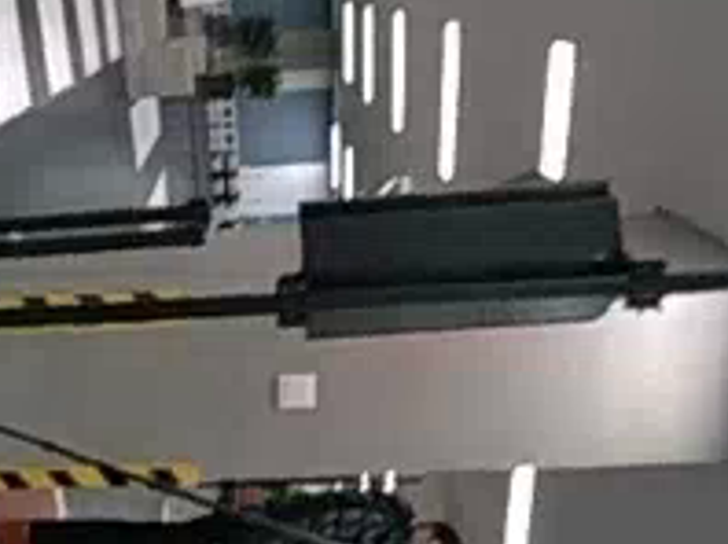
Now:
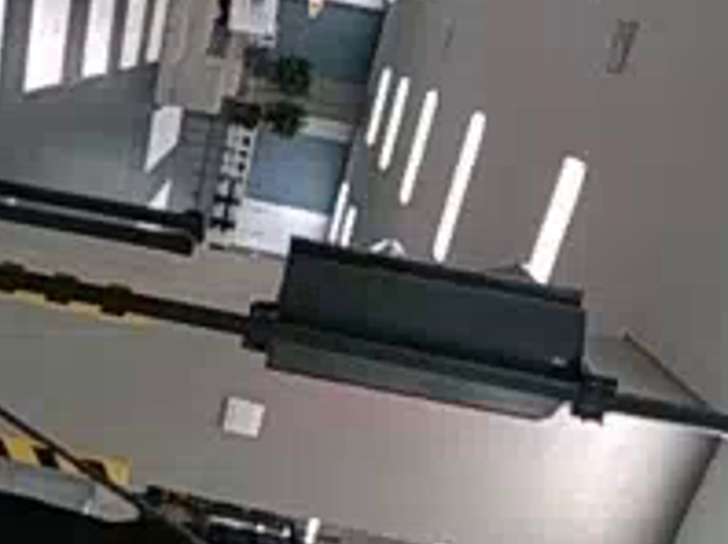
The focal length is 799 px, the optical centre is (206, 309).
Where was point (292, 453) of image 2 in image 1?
[356, 414]
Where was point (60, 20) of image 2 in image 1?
[14, 45]
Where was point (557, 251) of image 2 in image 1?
[567, 144]
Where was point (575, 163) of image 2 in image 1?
[564, 47]
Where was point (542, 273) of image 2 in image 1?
[558, 171]
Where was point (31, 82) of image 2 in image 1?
[2, 114]
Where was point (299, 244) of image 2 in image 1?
[309, 208]
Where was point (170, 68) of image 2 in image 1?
[135, 60]
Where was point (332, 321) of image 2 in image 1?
[361, 277]
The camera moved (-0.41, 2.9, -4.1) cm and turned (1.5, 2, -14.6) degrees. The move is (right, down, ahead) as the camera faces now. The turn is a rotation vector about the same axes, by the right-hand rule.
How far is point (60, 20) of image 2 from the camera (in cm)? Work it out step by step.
Same point in image 1: (14, 45)
Lens distortion: small
With the camera's turn undone = (14, 45) rotated by (-1.5, -2, 14.6) degrees = (57, 23)
Disparity in x = 57 − 60 = -3 px, too small to triangulate
Depth by eye ≈ 365.3 cm
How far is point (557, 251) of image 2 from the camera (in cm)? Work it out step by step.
Same point in image 1: (567, 144)
Lens distortion: small
With the camera's turn undone = (567, 144) rotated by (-1.5, -2, 14.6) degrees = (560, 259)
Disparity in y = 259 − 251 = 8 px, too small to triangulate
Depth by eye ≈ 432.7 cm
